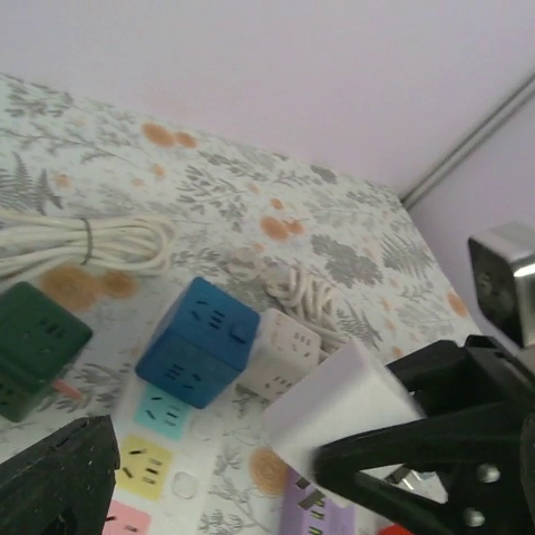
**Question:** If a robot used the green cube at [18, 342]'s position as its estimate of where the blue cube at [195, 359] is, which way would that estimate be off in the image, right or left?
A: right
B: left
**Answer:** B

**Question:** Pulling a string tight with the blue cube at [195, 359] as the anchor and the green cube at [18, 342] as the far end, which way does it stretch in the image, left or right?
A: right
B: left
**Answer:** B

